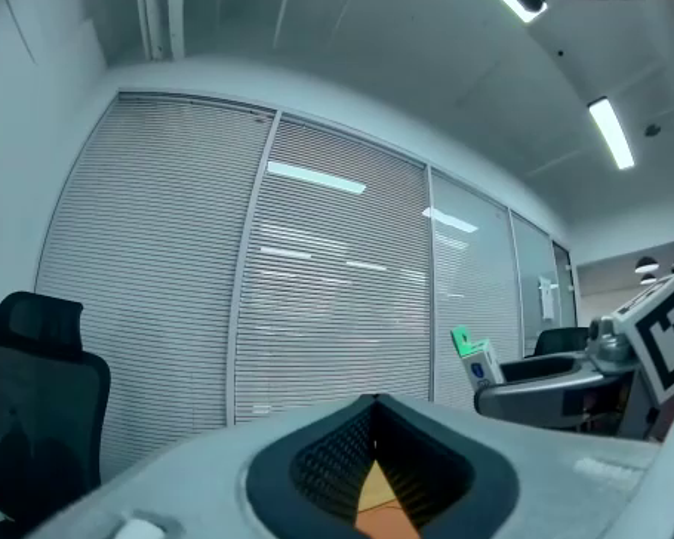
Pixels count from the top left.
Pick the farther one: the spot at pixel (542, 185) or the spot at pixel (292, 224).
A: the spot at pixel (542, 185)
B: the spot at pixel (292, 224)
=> A
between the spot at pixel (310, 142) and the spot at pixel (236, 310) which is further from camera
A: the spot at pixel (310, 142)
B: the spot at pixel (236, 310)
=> A
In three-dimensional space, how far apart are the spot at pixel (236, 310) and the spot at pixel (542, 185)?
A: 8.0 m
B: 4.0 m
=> B
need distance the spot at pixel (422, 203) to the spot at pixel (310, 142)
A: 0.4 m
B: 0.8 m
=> B
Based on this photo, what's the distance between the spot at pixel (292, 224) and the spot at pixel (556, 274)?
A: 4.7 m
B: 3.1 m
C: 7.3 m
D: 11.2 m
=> B
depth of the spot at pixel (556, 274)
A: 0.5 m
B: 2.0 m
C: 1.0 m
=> B
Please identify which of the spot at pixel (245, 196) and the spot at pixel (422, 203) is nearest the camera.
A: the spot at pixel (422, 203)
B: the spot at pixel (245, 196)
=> B
